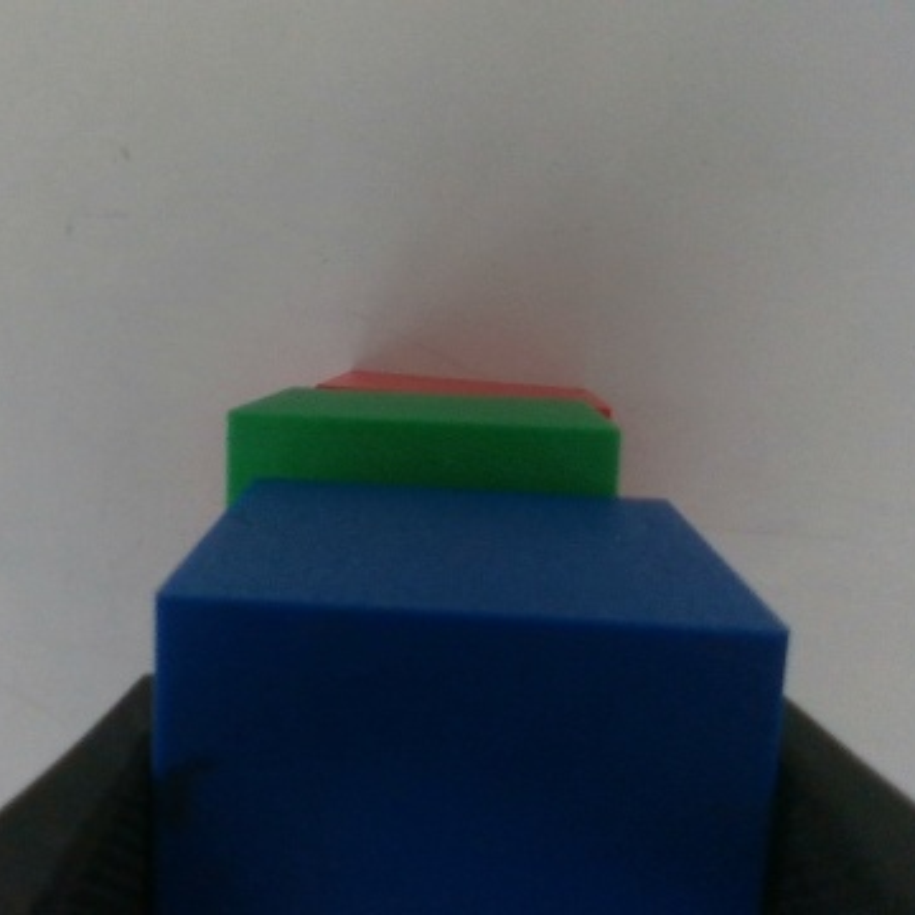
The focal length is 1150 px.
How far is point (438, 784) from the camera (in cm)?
9.6
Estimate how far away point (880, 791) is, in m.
0.09
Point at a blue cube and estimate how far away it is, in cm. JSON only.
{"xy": [474, 687], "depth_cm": 9.4}
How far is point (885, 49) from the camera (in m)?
0.22
